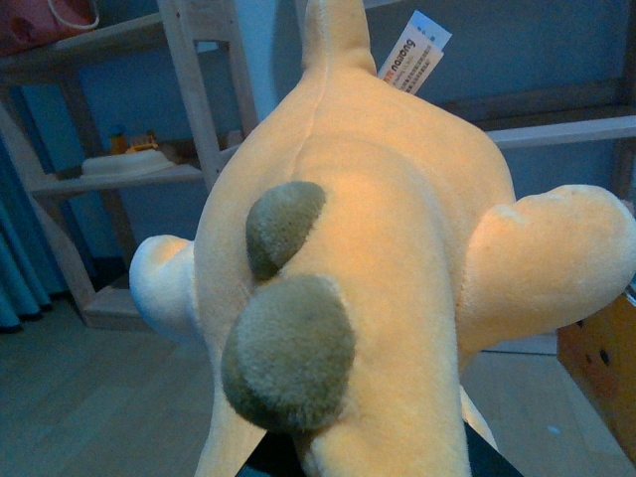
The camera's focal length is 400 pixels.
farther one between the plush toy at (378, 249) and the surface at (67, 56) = The surface at (67, 56).
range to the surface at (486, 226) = 116mm.
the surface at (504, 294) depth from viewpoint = 108mm.
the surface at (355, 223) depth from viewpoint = 70mm.
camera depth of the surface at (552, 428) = 721mm.
